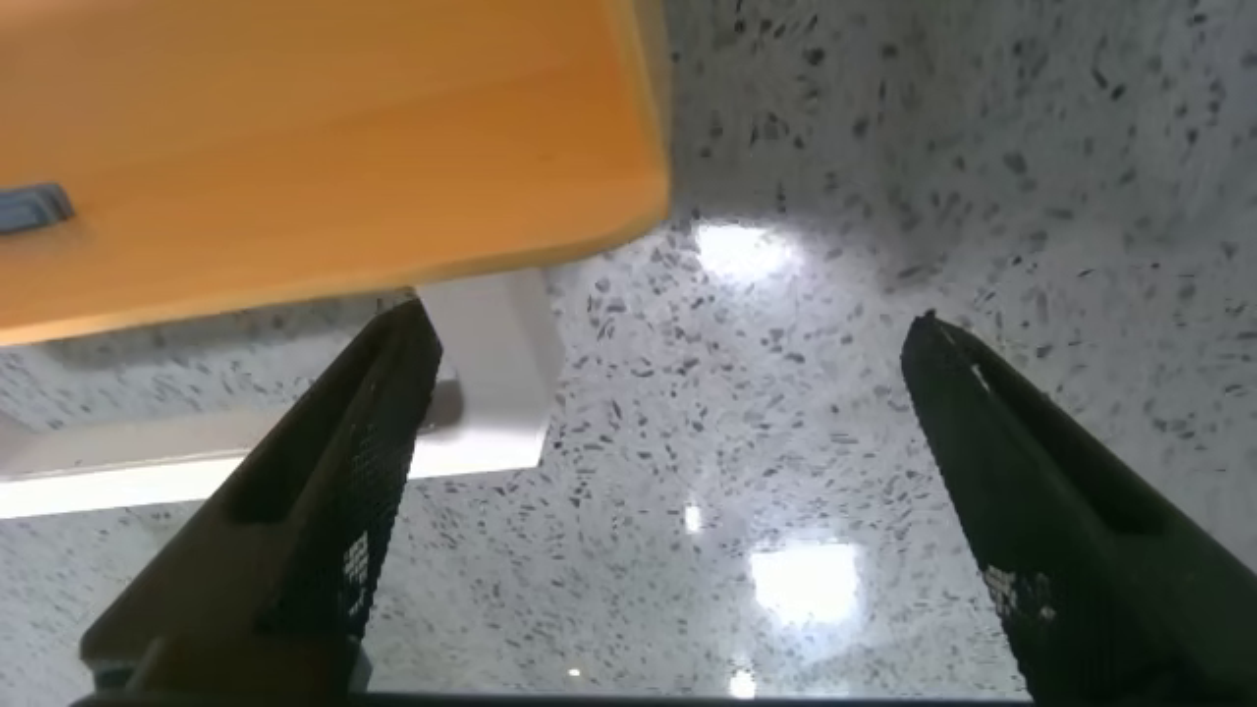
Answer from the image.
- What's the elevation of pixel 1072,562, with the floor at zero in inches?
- about 2.8 in
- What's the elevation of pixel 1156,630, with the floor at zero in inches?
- about 3.2 in
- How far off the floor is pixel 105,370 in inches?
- about 0.0 in
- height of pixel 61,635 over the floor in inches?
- about 0.0 in
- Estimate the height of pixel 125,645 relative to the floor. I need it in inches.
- about 3.7 in
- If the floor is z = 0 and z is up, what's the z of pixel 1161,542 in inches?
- about 2.8 in
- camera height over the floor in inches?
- about 4.8 in
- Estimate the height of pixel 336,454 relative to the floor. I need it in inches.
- about 2.6 in
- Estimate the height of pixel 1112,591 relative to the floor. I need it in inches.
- about 3.0 in
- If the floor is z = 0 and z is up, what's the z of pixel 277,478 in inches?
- about 2.8 in
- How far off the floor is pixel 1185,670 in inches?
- about 3.4 in
